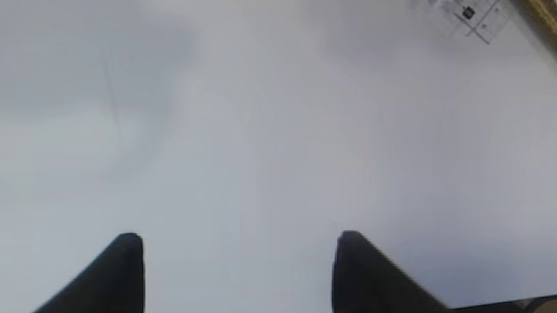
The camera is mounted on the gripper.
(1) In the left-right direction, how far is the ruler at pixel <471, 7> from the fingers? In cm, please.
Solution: Approximately 12.1 cm right.
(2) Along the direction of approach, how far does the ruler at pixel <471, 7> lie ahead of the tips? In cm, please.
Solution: Still 16.6 cm.
